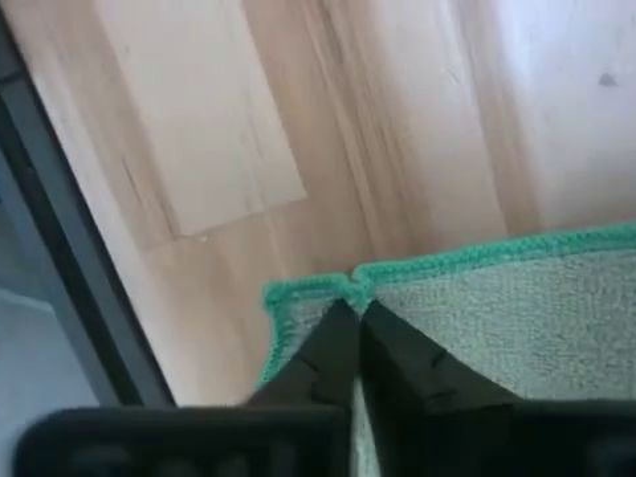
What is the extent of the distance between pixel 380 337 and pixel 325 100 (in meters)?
0.048

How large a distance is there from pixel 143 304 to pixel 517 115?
0.291 ft

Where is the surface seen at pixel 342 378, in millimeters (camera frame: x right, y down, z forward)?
(4, 21, 66)

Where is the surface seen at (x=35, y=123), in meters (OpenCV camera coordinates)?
(-0.058, -0.023, 0.086)

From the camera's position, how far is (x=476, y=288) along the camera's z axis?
0.300 feet

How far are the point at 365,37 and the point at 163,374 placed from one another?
86 mm

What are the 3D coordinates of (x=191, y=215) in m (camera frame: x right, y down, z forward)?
(-0.027, -0.005, 0.091)

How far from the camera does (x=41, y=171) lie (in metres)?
0.089

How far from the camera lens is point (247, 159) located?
8.9 cm

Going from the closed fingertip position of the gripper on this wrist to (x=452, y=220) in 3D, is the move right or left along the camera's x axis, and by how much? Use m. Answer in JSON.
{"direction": "right", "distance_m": 0.019}

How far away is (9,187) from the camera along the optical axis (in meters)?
0.089

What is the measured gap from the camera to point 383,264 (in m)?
0.092

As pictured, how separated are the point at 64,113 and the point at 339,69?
5.6 centimetres

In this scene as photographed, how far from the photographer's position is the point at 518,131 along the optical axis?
0.087m

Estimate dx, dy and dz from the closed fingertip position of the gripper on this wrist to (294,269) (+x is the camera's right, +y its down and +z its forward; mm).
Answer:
(-14, -12, -16)

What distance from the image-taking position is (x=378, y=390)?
0.083 m

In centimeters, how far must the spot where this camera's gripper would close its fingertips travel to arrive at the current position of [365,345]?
2.2

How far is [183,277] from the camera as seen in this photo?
0.094 meters

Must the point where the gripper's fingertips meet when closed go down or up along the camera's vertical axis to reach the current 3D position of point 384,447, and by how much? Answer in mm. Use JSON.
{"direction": "down", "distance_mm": 20}

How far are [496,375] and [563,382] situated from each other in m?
0.015

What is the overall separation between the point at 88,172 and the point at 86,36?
2.7 centimetres

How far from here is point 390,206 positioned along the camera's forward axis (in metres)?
0.090
